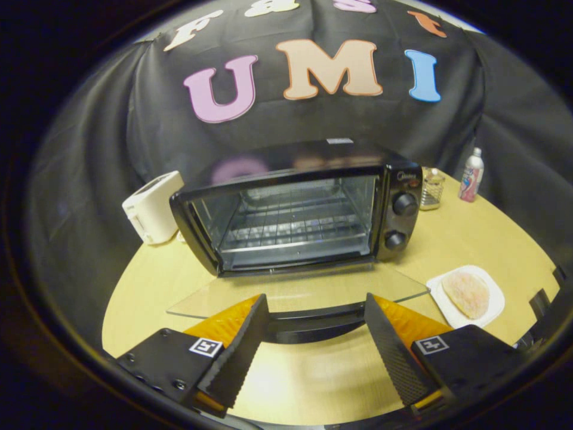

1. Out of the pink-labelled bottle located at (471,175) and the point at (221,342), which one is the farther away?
The pink-labelled bottle located at (471,175) lies farther out.
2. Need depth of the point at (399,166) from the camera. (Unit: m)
About 0.200 m from the camera.
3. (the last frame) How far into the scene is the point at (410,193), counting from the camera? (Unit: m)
Depth: 0.216 m.
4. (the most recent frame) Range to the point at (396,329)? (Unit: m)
It's 0.076 m away.
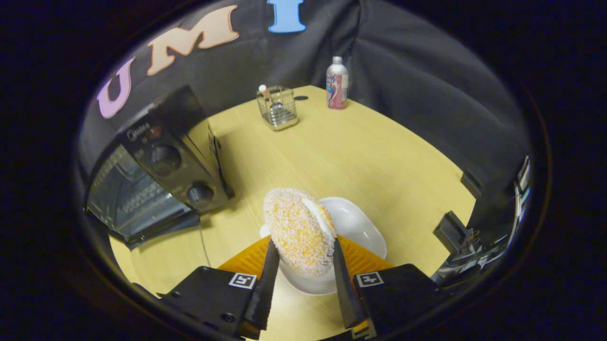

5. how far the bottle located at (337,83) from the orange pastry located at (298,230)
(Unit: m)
Approximately 0.422 m.
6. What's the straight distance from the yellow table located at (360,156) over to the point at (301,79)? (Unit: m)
My estimate is 0.545 m.
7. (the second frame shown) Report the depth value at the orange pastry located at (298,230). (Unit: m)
Around 0.109 m.
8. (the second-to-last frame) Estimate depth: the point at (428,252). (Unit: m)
Depth: 0.294 m.
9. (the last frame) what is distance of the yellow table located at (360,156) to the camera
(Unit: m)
The depth is 0.288 m.
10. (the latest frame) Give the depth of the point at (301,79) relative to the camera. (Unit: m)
Its depth is about 0.564 m.
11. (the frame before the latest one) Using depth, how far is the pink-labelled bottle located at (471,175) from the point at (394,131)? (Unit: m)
I'd say 0.344 m.
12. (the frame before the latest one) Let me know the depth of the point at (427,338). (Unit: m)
Approximately 0.053 m.
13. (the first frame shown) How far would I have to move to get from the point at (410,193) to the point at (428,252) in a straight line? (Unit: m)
About 0.177 m apart.
